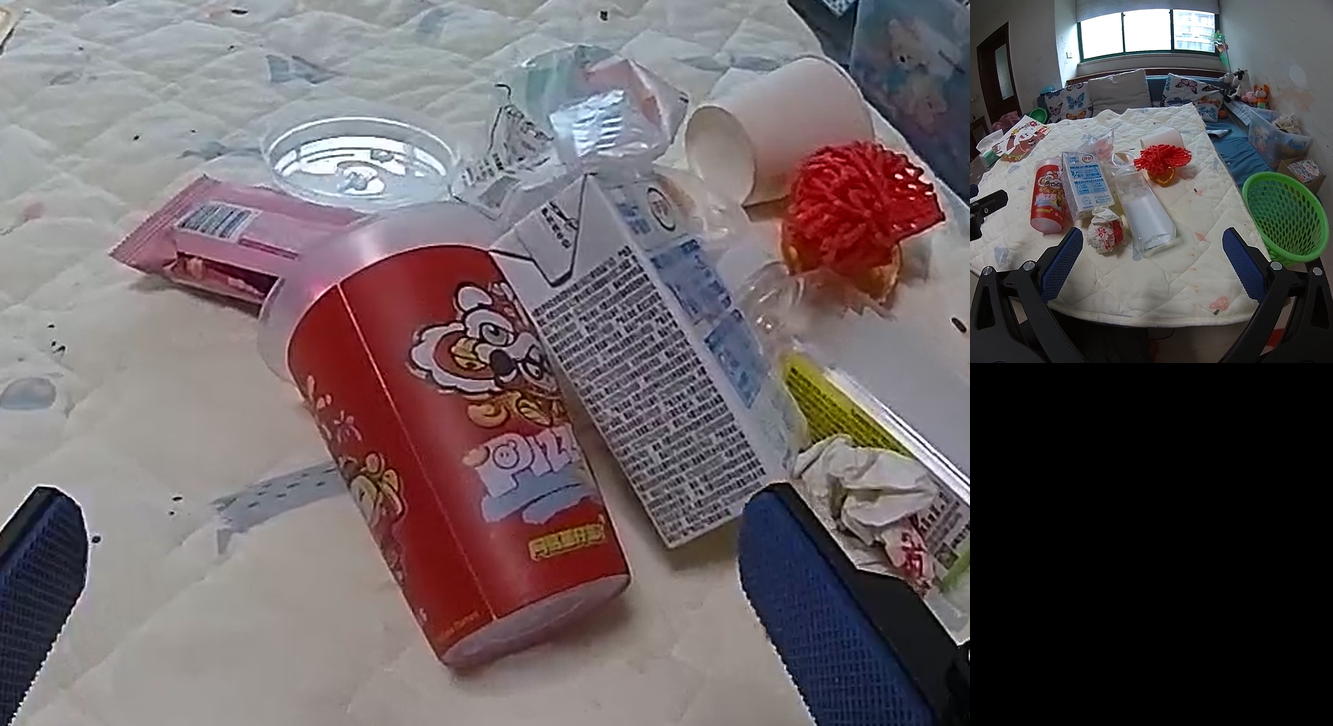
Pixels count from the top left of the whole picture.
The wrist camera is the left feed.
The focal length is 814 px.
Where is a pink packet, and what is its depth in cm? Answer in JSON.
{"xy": [216, 243], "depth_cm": 31.4}
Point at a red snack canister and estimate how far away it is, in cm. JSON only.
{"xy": [463, 434], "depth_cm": 20.1}
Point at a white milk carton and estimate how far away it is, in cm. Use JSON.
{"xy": [654, 359], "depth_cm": 21.7}
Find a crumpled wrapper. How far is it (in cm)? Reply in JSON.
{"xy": [870, 500], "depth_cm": 19.8}
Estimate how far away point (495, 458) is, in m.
0.197
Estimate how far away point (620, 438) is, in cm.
22.5
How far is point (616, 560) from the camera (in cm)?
19.3
